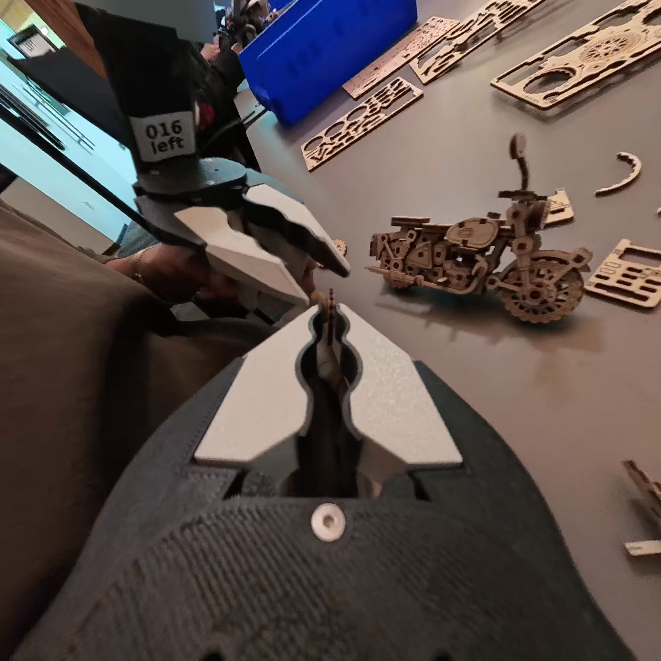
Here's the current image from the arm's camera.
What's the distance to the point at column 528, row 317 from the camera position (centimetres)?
15.2 cm

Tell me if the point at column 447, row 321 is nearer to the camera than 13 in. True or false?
True

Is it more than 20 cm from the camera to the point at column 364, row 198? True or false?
True

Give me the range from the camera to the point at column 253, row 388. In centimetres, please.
8.3 cm

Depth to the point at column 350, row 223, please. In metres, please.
0.283 m

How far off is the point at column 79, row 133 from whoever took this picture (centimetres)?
372.4 cm

